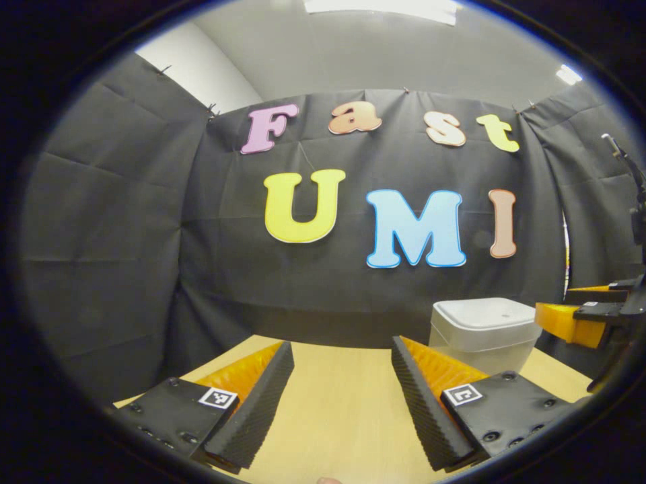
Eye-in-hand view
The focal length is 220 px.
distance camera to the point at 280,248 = 89.1 cm
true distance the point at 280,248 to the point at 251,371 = 80.7 cm
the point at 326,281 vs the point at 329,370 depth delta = 23.4 cm
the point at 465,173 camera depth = 79.0 cm
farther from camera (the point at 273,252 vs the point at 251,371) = The point at 273,252
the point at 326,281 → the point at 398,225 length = 38.2 cm
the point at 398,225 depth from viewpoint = 80.5 cm
